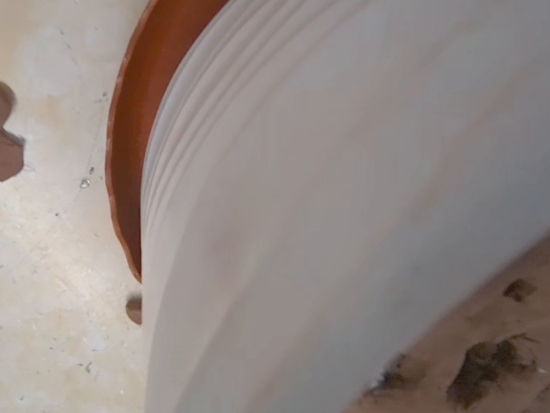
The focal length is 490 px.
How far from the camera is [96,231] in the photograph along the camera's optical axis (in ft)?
0.73

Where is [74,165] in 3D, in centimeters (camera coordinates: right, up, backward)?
(-8.9, 1.7, -20.4)

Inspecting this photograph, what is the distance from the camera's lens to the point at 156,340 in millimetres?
97

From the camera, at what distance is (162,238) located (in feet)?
0.39

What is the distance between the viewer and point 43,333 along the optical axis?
0.787 ft

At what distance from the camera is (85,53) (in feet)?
0.60

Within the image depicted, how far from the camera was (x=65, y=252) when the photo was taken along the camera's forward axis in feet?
0.73

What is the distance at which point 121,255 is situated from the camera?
0.759ft

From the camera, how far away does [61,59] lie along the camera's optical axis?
0.18m

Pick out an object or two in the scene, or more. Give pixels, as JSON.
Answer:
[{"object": "cream ribbed ceramic pot", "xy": [349, 194]}]
